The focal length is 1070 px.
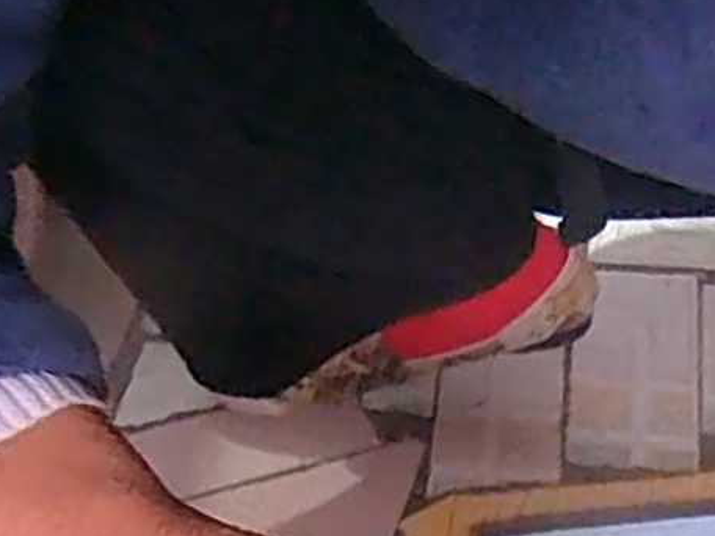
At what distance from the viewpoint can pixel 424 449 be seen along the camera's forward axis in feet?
2.090

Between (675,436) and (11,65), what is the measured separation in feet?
1.486

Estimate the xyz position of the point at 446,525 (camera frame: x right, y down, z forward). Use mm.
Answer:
(50, 144, 596)

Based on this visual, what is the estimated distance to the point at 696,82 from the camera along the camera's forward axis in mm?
230

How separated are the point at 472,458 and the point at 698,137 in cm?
40.3

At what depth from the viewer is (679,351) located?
64.5cm

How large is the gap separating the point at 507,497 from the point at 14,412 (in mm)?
414

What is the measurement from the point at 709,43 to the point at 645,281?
0.469 m

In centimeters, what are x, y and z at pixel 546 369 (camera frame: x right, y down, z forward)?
(11.6, 6.2, 64.5)

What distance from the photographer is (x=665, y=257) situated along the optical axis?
68.5cm

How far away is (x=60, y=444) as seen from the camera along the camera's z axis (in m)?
0.229

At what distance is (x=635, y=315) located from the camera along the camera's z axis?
2.172ft

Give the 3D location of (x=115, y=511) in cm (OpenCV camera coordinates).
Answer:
(-4.8, 4.9, 22.2)

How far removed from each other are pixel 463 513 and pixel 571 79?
0.395 m

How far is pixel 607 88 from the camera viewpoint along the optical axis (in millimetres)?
244

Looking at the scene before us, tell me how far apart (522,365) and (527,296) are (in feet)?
0.198

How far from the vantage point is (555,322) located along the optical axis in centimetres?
63.0

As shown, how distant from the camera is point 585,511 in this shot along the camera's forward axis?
23.08 inches
